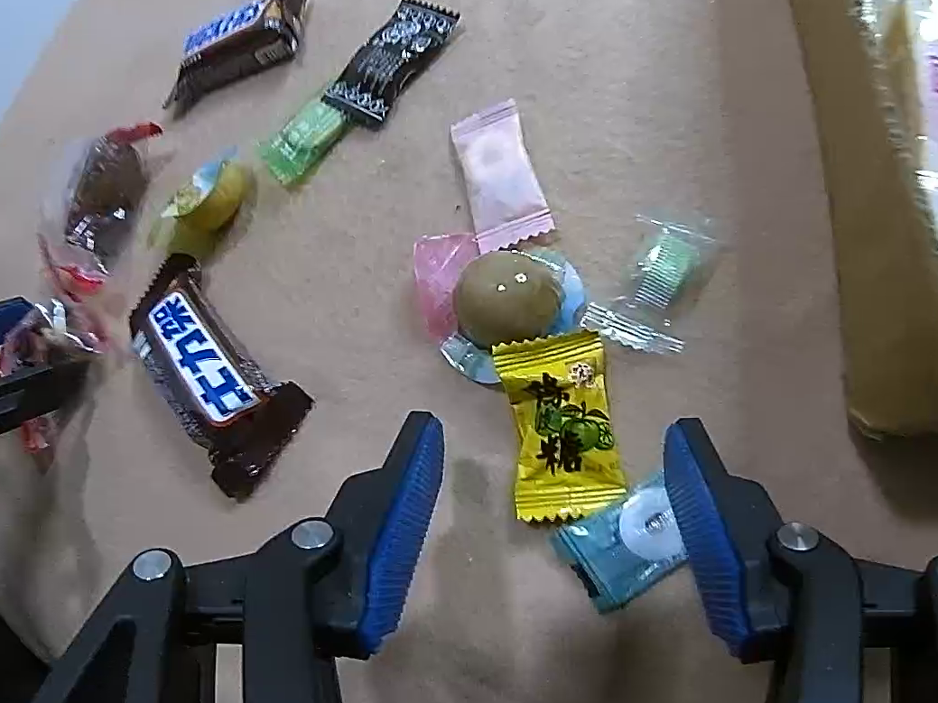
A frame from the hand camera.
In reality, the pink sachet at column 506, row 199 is 2 cm wide.
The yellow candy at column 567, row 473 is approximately 2 cm in width.
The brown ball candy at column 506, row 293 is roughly 3 cm across.
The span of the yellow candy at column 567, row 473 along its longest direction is 5 cm.
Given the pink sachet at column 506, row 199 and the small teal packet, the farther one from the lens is the pink sachet.
